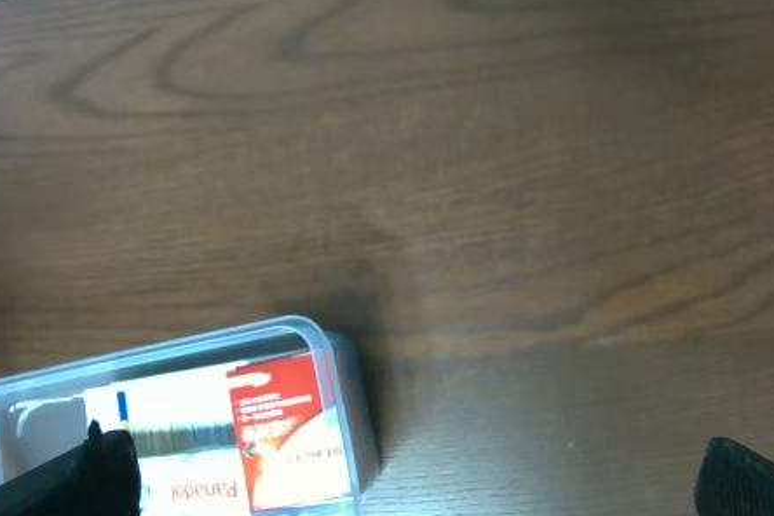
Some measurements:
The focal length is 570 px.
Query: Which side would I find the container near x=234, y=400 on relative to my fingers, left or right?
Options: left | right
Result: left
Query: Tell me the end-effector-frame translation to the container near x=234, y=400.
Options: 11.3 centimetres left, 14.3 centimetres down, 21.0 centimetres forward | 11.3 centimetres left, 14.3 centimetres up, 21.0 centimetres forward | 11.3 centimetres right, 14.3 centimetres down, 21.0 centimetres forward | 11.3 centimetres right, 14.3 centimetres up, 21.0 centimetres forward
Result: 11.3 centimetres left, 14.3 centimetres down, 21.0 centimetres forward
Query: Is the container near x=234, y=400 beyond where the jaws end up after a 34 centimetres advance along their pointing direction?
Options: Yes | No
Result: No
